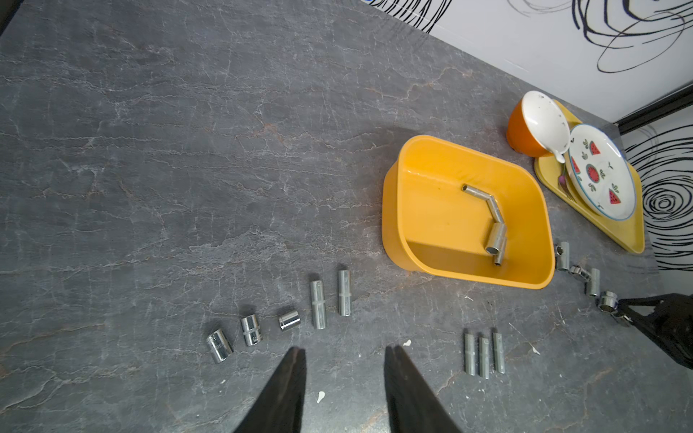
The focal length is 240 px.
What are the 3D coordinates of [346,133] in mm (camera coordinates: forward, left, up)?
(349, -4, 115)

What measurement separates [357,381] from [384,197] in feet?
0.674

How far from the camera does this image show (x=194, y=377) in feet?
0.738

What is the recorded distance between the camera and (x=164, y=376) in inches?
8.59

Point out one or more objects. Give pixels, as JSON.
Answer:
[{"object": "yellow-orange storage box", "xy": [397, 210]}]

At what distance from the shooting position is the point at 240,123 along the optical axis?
301 mm

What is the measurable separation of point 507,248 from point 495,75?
0.355 meters

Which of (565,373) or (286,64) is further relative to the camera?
(565,373)

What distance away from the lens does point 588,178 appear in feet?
1.672

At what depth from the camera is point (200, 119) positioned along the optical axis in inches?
11.25

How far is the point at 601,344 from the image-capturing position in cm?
41.6

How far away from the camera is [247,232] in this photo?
27.2 cm

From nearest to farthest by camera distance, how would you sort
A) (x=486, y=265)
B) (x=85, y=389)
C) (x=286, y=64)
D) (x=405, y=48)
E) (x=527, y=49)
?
1. (x=85, y=389)
2. (x=286, y=64)
3. (x=486, y=265)
4. (x=405, y=48)
5. (x=527, y=49)

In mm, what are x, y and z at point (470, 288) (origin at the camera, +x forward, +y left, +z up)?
(354, -185, -96)

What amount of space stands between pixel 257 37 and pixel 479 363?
0.518 meters

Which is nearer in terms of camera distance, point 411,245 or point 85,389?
point 85,389

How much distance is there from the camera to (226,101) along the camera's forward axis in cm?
30.2

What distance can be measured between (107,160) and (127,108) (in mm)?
60
